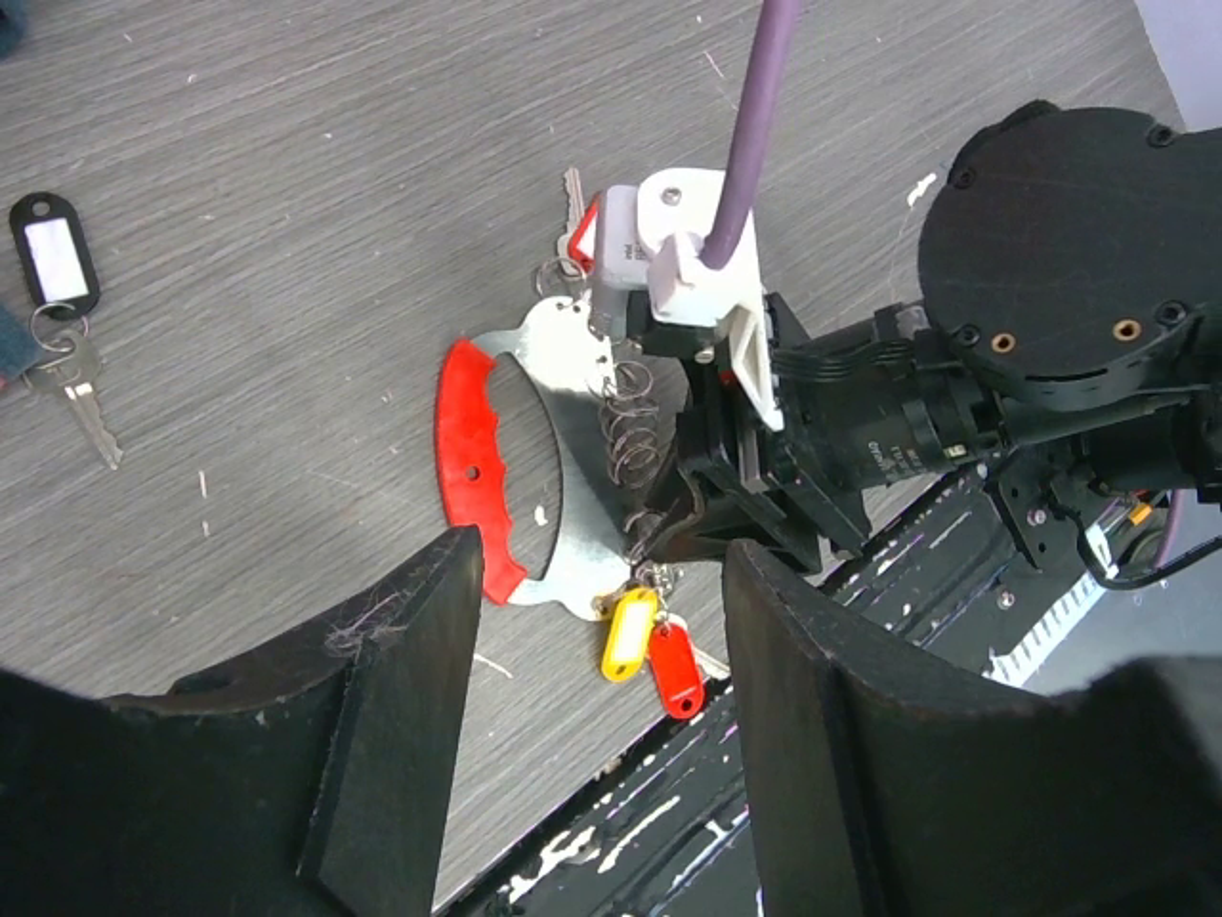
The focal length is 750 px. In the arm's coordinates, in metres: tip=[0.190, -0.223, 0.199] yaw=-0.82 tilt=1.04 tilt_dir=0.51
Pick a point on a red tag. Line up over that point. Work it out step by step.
Red tag: at (673, 658)
Where the gripper would land: (437, 545)
Gap right in the image ≈ 0.113 m
Gap up in the image ≈ -0.052 m
Image right, in the arm's axes = (cos(yaw), sin(yaw)) = (cos(-0.82), sin(-0.82)) = (0.682, -0.731)
Image up, in the arm's axes = (-sin(yaw), cos(yaw)) = (0.731, 0.682)
Move = gap right × image right + gap up × image up = 0.113 × (0.682, -0.731) + (-0.052) × (0.731, 0.682) = (0.039, -0.118) m
Target = tip + move = (0.190, -0.223) + (0.039, -0.118) = (0.229, -0.341) m
Length of the move = √(0.039² + (-0.118)²) = 0.124 m
Lined up before the move (within 0.02 m)? 0.124 ≥ 0.02, so no
